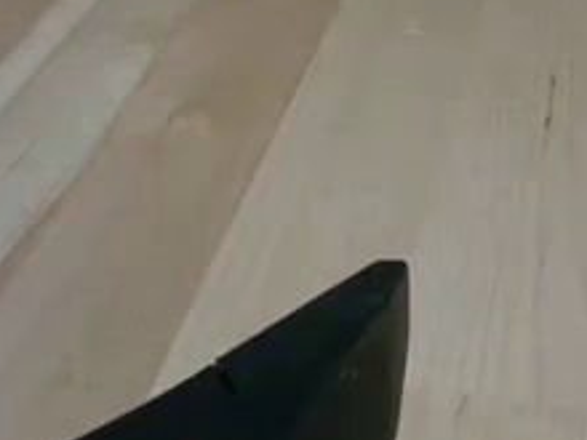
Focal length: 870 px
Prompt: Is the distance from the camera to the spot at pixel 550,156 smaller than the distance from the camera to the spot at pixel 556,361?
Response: no

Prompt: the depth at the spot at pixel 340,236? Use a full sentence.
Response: The camera's distance to the spot at pixel 340,236 comes out to 22.2 cm.

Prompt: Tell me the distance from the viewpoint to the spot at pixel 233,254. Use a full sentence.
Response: In camera coordinates, the spot at pixel 233,254 has a depth of 22.5 cm.

